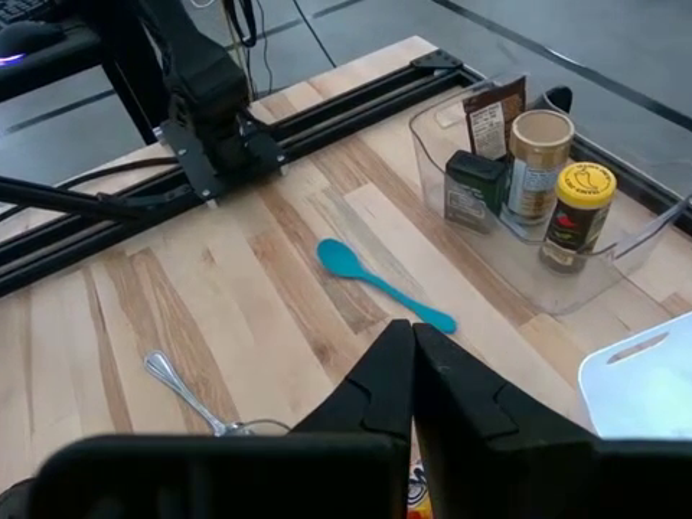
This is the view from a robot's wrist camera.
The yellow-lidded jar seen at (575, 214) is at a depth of 41.0 centimeters.
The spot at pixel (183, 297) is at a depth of 53.2 centimeters.
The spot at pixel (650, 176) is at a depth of 51.9 centimeters.
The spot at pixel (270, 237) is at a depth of 57.4 centimeters.
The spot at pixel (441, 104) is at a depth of 53.3 centimeters.
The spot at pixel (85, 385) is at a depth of 47.9 centimeters.
